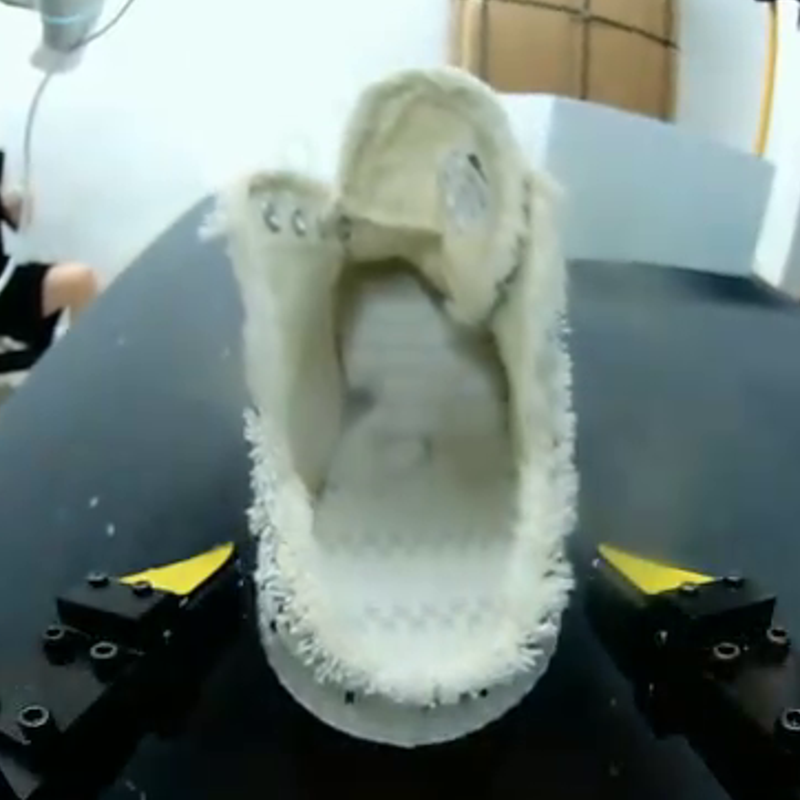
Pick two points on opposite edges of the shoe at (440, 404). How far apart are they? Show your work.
Actual size: about 7.4 cm
Edges: (245, 427), (568, 390)
Size in pixels = sqrt((568 - 245)^2 + (427 - 390)^2) = 325 px
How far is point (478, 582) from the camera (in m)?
0.114
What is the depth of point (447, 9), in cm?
113.4
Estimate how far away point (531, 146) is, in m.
0.354
